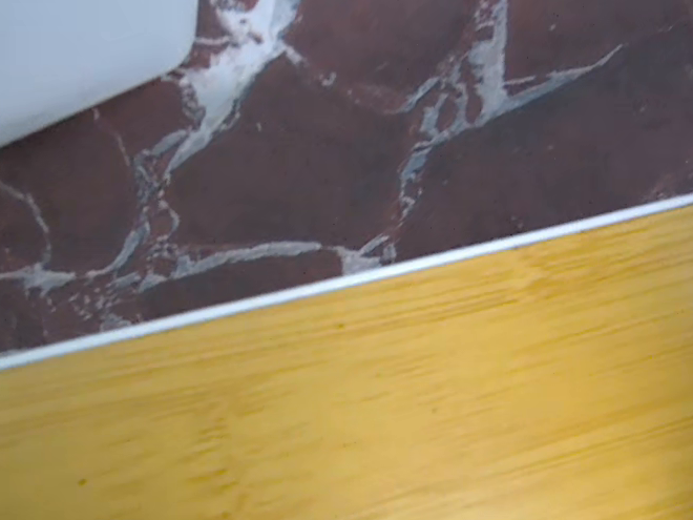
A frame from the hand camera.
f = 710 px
true distance the surface at (x=324, y=13) to the surface at (x=257, y=283) = 81 millimetres
the surface at (x=257, y=283) distance from lens = 207 millimetres
deeper object, the surface at (x=615, y=507) vs the surface at (x=263, y=13) = the surface at (x=263, y=13)
